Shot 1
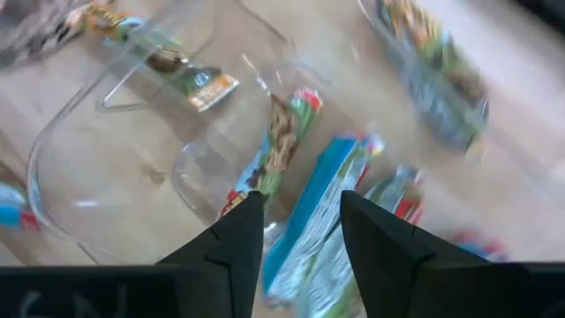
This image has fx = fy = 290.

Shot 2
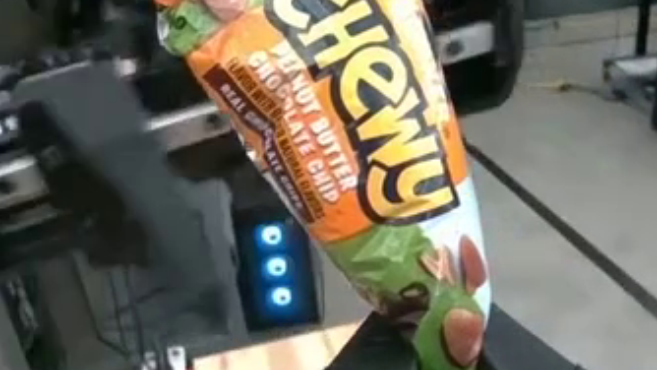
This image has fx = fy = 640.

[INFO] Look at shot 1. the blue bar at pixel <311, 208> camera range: 18.9 cm
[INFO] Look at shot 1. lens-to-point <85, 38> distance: 23.8 cm
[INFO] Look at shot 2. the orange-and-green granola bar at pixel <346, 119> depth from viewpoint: 8.1 cm
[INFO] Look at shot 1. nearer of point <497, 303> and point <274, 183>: Point <497, 303>
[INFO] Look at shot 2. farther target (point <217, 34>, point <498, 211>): Point <498, 211>
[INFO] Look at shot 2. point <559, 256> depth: 253.9 cm
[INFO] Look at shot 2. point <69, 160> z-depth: 16.6 cm
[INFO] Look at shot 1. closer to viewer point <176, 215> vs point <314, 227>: Point <314, 227>
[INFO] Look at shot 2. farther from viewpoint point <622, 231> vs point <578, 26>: Point <578, 26>
